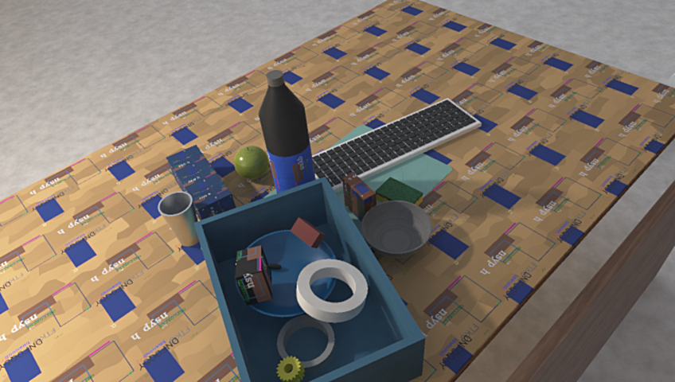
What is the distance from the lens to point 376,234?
1000 millimetres

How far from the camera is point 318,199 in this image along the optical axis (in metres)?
0.986

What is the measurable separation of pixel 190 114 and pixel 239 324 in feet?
2.267

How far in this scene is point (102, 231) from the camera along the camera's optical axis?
1079mm

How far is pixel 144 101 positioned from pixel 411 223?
2.077m

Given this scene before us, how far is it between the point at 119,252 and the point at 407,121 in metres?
0.722

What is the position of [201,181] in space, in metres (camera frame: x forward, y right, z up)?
(1.058, -0.288, 0.021)

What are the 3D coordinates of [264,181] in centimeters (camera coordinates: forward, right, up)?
(115.2, -16.8, 2.3)

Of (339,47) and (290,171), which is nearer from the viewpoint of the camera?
(290,171)

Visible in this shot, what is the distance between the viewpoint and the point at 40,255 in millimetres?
1046

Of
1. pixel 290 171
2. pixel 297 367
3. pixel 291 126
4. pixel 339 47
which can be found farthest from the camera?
pixel 339 47

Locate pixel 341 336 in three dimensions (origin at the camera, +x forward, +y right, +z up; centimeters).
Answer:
(85.4, 0.7, -24.9)

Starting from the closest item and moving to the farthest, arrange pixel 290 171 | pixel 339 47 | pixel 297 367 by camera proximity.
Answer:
pixel 297 367, pixel 290 171, pixel 339 47

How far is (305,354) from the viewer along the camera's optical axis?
2.743 feet

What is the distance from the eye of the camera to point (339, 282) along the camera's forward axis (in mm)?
932

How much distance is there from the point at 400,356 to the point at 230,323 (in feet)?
0.849

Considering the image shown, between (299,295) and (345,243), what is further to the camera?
(345,243)

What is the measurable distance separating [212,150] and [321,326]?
588 mm

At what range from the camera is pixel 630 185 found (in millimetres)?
1074

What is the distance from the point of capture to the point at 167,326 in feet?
2.952

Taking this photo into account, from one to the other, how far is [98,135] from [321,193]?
1.885 m

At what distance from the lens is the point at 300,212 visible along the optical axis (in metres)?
0.989
